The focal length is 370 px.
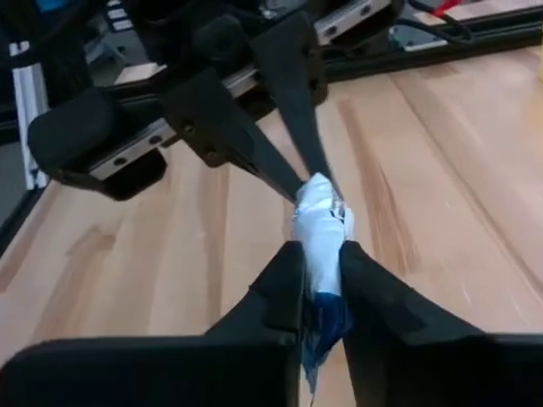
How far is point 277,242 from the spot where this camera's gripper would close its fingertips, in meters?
0.156

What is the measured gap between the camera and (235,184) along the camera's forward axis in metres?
0.323

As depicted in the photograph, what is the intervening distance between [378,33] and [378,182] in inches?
4.79

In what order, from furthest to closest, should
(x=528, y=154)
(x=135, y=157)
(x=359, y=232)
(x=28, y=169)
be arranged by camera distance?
1. (x=28, y=169)
2. (x=528, y=154)
3. (x=359, y=232)
4. (x=135, y=157)

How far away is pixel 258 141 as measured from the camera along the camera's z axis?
0.498 feet

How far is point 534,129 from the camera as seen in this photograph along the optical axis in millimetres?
299

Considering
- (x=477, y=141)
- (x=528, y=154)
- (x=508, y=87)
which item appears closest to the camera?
(x=528, y=154)

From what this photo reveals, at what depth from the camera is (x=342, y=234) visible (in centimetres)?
10.7

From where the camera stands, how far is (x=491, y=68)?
0.389 m

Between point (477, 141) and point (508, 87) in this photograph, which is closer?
point (477, 141)

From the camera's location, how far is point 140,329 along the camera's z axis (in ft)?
0.759

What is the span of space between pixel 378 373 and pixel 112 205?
0.311 meters

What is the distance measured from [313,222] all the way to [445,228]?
0.554 ft

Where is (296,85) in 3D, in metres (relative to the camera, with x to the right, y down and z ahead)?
(0.011, -0.049, 0.153)

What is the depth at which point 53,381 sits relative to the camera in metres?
0.035

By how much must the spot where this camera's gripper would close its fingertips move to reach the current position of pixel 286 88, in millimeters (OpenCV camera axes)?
(-11, -66, 44)

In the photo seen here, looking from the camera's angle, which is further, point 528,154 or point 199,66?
point 528,154

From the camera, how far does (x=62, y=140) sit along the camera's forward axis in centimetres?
15.9

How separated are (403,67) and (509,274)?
0.293 meters

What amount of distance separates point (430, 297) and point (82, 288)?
233mm

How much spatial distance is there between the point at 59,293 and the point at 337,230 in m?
0.239

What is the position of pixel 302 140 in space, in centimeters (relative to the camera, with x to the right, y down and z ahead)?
(1.3, -2.5, 14.8)

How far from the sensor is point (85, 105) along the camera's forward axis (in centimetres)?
16.3

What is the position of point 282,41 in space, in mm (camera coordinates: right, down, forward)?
(5, -66, 149)

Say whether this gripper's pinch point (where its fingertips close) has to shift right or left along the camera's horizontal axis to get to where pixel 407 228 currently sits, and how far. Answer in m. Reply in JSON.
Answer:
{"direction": "right", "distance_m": 0.077}

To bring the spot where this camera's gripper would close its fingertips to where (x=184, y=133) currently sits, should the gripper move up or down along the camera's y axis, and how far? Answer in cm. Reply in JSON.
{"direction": "up", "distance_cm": 4.9}

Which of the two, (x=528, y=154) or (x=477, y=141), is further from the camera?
(x=477, y=141)
